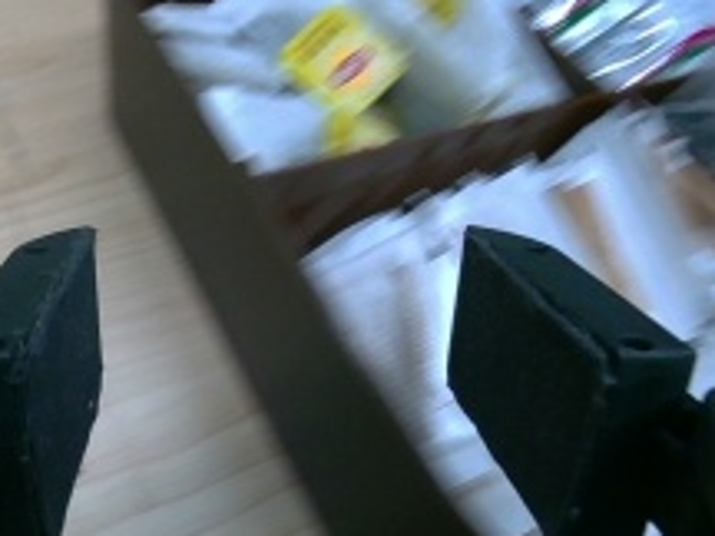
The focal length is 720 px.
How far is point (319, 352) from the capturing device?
5.80 inches

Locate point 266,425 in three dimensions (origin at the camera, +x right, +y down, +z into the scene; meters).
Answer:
(-0.024, 0.041, 0.187)

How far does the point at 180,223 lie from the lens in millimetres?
208

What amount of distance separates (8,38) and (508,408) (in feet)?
0.848

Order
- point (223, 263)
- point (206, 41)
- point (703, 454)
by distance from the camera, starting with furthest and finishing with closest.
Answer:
point (206, 41)
point (223, 263)
point (703, 454)

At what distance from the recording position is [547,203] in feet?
0.658

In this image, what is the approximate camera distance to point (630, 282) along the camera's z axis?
0.603ft

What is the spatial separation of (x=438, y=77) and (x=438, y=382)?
98 mm

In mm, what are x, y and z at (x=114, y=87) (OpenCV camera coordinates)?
(-81, -60, 232)

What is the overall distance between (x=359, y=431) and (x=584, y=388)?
70 mm

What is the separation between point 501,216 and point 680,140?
5.9 cm

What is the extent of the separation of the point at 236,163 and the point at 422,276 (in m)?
0.055

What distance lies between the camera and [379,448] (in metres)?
0.135

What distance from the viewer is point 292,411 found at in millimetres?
168

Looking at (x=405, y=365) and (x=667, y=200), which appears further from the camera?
(x=667, y=200)

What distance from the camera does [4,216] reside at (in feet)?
0.691

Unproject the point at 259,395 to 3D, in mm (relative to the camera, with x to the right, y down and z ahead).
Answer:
(-26, 33, 186)

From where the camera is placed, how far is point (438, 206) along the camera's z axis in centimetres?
20.0

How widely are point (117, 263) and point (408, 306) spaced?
9.0 cm

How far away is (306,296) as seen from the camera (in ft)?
0.480

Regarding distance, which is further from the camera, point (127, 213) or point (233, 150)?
point (127, 213)

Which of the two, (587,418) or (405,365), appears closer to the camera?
(587,418)

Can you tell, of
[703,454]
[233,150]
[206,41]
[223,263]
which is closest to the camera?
[703,454]
